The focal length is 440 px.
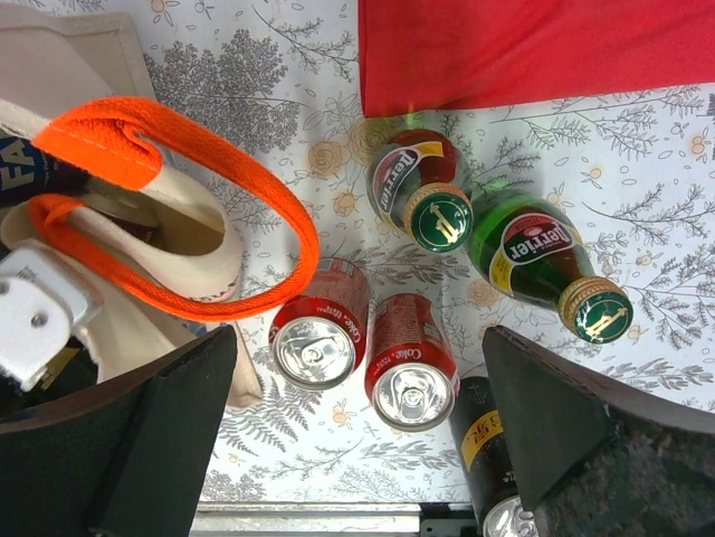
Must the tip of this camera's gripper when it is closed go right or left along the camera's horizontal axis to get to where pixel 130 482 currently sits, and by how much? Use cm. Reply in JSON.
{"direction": "left", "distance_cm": 4.3}

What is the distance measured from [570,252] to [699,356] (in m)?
0.275

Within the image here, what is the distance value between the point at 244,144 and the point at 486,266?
0.214 metres

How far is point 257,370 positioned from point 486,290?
0.742 ft

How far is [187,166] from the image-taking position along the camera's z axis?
0.359 meters

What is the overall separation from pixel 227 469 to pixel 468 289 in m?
0.313

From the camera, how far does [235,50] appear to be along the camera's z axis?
330 millimetres

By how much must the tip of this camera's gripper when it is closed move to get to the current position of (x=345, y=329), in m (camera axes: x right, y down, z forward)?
(-0.009, 0.016, 0.126)

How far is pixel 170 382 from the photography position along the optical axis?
0.099 meters

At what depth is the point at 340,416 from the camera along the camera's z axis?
1.416 ft

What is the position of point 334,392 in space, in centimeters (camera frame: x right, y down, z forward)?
(-2.6, 11.4, 42.3)

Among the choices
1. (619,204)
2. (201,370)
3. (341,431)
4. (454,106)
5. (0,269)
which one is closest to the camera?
(201,370)

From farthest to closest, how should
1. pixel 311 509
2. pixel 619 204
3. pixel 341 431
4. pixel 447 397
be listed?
pixel 311 509 > pixel 341 431 > pixel 619 204 > pixel 447 397

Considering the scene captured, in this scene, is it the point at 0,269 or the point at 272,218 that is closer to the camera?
the point at 0,269

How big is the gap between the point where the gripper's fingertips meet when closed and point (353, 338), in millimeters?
131

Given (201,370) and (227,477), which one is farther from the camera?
(227,477)

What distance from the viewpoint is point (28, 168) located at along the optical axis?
0.932ft

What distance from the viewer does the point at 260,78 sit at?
33.6 cm

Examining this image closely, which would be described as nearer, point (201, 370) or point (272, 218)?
point (201, 370)

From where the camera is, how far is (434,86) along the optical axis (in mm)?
319

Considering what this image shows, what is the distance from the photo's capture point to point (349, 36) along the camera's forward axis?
0.324 metres

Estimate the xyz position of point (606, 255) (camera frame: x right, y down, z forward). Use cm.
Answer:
(20.8, -1.5, 36.9)

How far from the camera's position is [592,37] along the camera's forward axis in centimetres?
30.5

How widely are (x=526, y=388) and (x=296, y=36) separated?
0.312 meters

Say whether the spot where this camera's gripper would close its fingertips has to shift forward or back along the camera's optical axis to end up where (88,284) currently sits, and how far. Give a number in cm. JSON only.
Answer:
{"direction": "forward", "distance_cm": 5.1}

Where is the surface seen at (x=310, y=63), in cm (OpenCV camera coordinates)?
(-3.9, -16.0, 33.1)

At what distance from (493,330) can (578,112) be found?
27.2 cm
